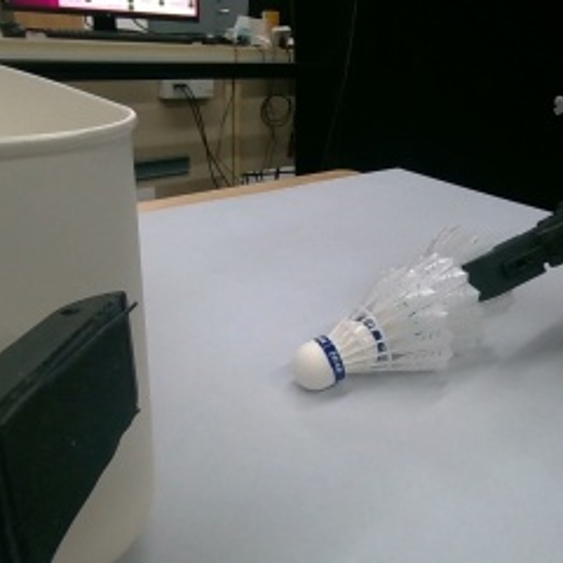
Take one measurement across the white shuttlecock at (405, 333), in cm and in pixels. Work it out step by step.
Physical size ≈ 5.5 cm
Edges: (373, 288), (431, 370)
Size in pixels = √((431 - 373)² + (370 - 288)²) = 100 px
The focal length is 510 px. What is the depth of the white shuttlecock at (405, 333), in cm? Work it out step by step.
Depth = focal length · physical size / size in pixels = 510 · 5.5 / 100 = 28.1 cm
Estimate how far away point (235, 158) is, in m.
1.792
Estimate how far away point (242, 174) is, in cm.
183.7
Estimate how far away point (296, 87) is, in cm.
155.3
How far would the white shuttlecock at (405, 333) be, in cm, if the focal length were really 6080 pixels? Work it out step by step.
Depth = focal length · physical size / size in pixels = 6080 · 5.5 / 100 = 334.4 cm
